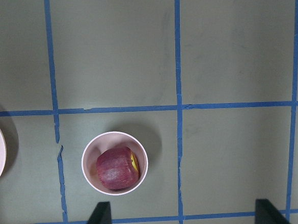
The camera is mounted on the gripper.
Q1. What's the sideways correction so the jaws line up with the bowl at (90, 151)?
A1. Close to 15.0cm left.

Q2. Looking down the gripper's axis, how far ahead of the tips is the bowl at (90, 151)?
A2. Still 27.2cm.

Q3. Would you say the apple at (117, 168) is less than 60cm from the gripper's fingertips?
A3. Yep.

